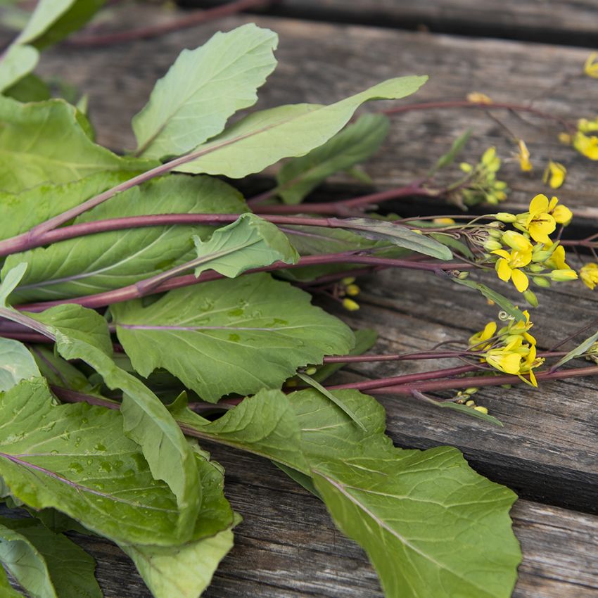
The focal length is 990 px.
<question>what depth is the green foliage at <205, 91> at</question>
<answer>42.9 cm</answer>
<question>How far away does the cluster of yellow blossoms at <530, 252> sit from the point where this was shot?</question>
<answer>37.3 cm</answer>
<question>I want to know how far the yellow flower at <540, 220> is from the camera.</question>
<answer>37.8 cm</answer>
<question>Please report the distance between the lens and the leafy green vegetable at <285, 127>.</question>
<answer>41.0 cm</answer>
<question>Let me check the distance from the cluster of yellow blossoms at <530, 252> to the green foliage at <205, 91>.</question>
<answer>15.7 cm</answer>
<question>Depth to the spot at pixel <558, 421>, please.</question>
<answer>41.8 cm</answer>
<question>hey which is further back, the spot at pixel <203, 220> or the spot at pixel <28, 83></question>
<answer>The spot at pixel <28, 83></answer>
